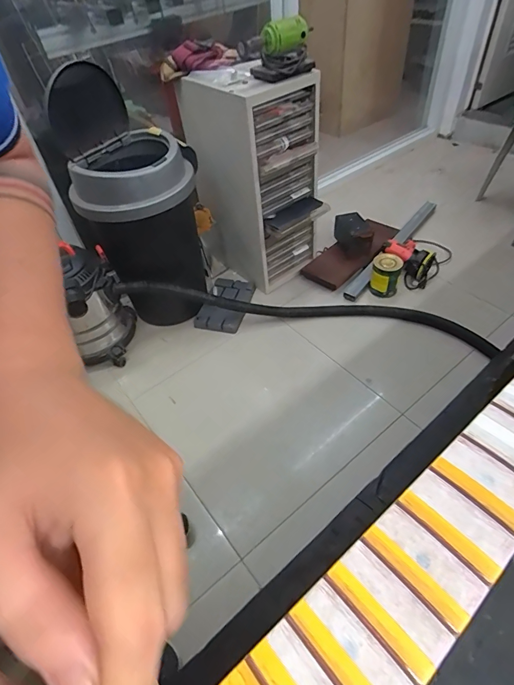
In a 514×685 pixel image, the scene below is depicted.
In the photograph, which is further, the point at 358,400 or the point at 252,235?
the point at 252,235

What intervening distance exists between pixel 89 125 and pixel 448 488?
1.414 meters

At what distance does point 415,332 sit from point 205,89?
104.1 centimetres

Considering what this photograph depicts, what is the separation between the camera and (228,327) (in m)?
1.453

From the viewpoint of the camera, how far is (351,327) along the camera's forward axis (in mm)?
1429

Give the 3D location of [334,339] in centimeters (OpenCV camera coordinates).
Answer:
(27.9, -1.0, 139.3)

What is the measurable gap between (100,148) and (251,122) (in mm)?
488

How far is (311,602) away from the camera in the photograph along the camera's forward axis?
16.6 centimetres

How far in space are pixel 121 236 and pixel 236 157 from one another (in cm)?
44.5

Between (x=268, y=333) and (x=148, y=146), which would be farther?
(x=268, y=333)

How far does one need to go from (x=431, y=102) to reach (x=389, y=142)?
311 millimetres

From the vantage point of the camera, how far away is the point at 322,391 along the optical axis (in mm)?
1299

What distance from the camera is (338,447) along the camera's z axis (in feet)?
3.839

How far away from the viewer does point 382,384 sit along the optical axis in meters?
1.220

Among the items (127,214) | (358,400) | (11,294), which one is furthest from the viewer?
(358,400)

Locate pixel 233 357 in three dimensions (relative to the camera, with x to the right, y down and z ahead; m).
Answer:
(-0.085, 0.055, 1.412)

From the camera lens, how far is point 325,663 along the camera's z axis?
151 mm

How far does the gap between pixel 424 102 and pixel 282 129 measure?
1.619 m

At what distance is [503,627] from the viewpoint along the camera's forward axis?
20.4cm

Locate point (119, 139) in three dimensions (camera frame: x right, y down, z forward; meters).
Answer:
(-0.436, -0.644, 1.228)

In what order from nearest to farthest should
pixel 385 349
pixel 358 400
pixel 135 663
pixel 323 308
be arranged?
pixel 135 663 < pixel 358 400 < pixel 385 349 < pixel 323 308

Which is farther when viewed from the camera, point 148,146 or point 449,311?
point 449,311

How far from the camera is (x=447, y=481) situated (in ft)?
0.642
